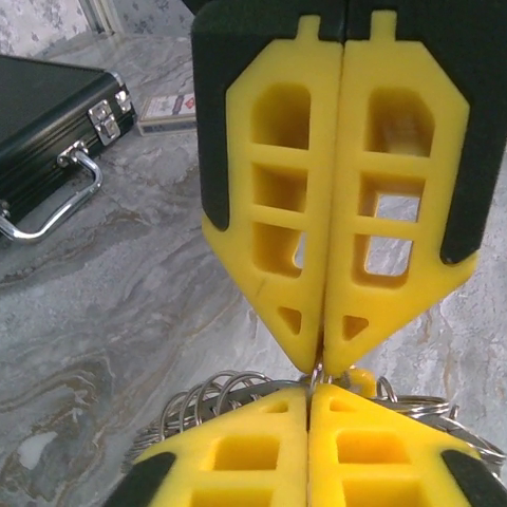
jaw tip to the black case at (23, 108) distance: 43 centimeters
